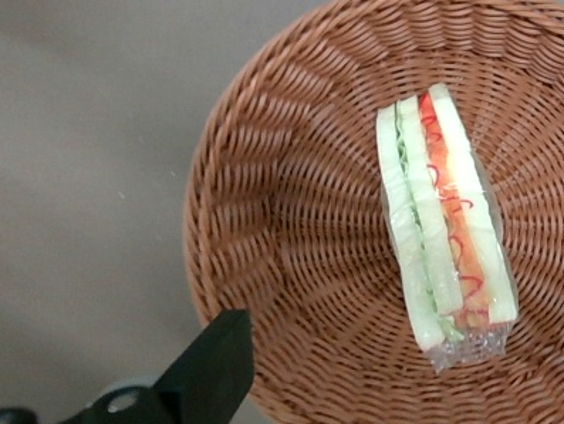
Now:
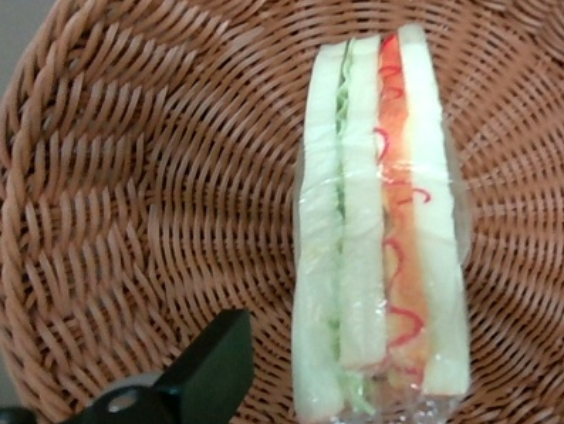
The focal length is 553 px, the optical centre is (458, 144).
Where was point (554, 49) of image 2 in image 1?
[543, 76]
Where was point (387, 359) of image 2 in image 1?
[464, 306]
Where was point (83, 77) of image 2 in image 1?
[229, 166]
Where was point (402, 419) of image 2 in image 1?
[480, 337]
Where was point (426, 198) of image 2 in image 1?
[470, 205]
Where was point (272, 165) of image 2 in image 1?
[359, 199]
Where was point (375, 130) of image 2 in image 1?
[428, 166]
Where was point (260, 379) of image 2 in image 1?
[378, 349]
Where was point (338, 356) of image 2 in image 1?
[436, 309]
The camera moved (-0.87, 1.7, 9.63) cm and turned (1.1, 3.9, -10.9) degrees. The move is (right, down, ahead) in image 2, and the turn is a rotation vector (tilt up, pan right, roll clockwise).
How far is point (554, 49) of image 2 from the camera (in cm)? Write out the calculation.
In image 1: (543, 76)
Lens distortion: small
Without the rotation = (543, 76) rotated by (-1.1, -3.9, 10.9) degrees = (515, 101)
Shift in y = 101 − 49 = 52 px
Pixels from centre = 101 − 144 = -43 px
Depth = (focal length × move down − pixels from centre × move ahead) / shift = (553 × 1.7 − (-43) × 9.63) / 52 = (940.1 − (-414.09)) / 52 = 1354.19 / 52 = 26.0 cm
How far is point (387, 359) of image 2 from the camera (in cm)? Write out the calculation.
In image 1: (464, 306)
Lens distortion: small
Without the rotation = (464, 306) rotated by (-1.1, -3.9, 10.9) degrees = (394, 313)
Shift in y = 313 − 359 = -46 px
Pixels from centre = 313 − 144 = 169 px
Depth = (focal length × move down − pixels from centre × move ahead) / shift = (553 × 1.7 − 169 × 9.63) / (-46) = (940.1 − 1627.47) / (-46) = -687.37 / (-46) = 14.9 cm
